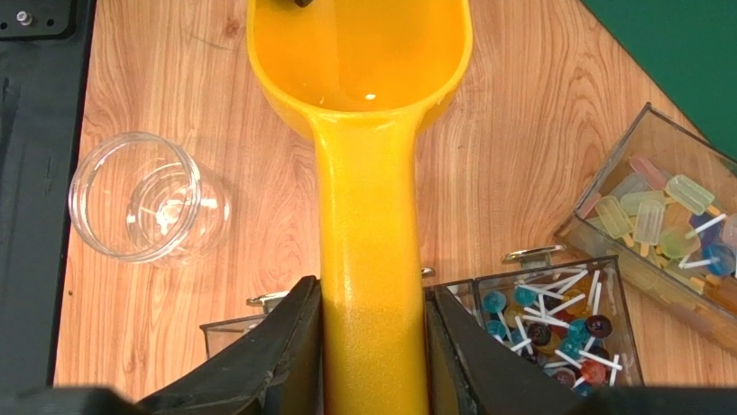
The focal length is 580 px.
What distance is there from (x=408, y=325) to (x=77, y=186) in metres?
0.328

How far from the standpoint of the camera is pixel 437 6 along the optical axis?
16.2cm

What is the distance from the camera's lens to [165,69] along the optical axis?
17.93 inches

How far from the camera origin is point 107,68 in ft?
1.519

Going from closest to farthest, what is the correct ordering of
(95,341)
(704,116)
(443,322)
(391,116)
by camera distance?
(443,322) → (391,116) → (704,116) → (95,341)

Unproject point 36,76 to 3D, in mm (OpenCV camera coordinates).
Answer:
(-262, -103, 467)

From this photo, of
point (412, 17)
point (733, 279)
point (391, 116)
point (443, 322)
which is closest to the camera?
point (443, 322)

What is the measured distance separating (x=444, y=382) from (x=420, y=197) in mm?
304

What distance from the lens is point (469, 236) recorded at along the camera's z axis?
1.287 ft

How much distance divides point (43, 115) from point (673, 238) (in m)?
0.463

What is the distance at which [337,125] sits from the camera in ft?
0.443

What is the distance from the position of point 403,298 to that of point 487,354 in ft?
0.101

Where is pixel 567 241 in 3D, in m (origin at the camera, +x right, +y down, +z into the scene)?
(0.129, 0.022, 0.372)

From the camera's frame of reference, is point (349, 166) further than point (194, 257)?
No

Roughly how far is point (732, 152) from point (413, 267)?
34.2 centimetres

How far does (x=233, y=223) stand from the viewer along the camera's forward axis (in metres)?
0.418

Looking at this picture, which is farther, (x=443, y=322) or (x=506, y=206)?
(x=506, y=206)

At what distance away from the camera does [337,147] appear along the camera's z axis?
0.134 m

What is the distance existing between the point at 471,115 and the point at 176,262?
235mm

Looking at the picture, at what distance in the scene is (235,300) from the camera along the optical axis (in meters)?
0.405

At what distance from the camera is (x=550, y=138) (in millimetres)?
399

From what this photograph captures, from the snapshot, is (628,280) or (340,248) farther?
(628,280)

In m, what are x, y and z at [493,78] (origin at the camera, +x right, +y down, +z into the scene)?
(0.090, -0.092, 0.415)
